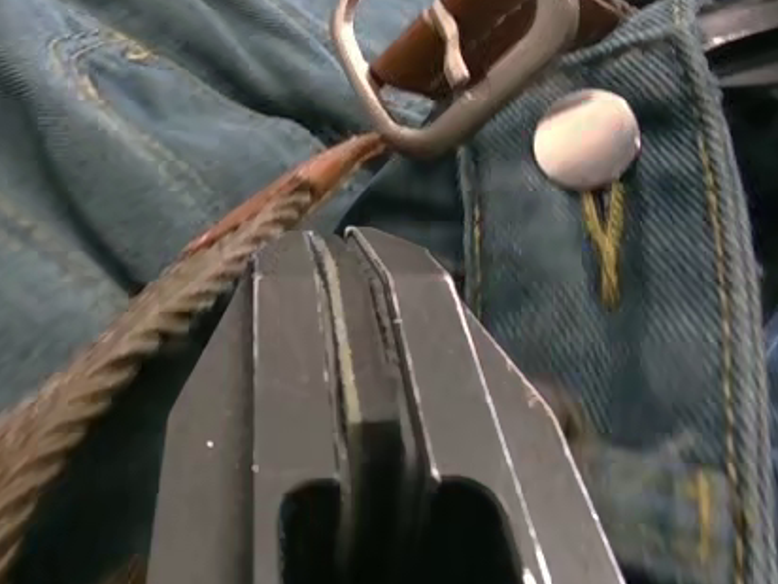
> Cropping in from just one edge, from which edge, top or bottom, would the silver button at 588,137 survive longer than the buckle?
top
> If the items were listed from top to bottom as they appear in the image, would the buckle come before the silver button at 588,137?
yes
